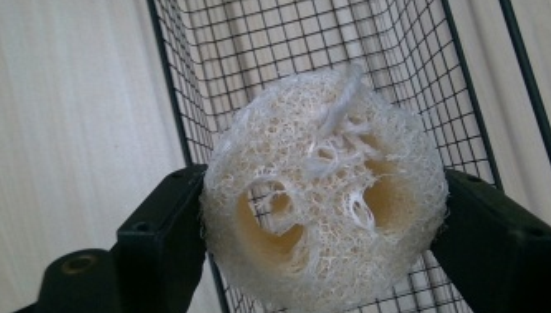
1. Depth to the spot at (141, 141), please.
From the viewpoint of this photo, the spot at (141, 141) is 26.1 centimetres away.
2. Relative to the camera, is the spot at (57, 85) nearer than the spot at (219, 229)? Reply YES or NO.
NO
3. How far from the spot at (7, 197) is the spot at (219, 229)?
The Euclidean distance from the spot at (219, 229) to the spot at (7, 197) measures 25.9 centimetres.
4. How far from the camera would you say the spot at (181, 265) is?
Judging by eye, the spot at (181, 265) is 7.4 centimetres from the camera.
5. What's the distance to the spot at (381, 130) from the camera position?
Relative to the camera, the spot at (381, 130) sits at a depth of 7.0 centimetres.
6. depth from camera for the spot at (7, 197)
The camera is separated from the spot at (7, 197) by 26.2 centimetres.
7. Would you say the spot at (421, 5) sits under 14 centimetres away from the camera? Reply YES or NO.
NO
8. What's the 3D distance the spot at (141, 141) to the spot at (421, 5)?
Between the spot at (141, 141) and the spot at (421, 5), the distance is 22.5 centimetres.
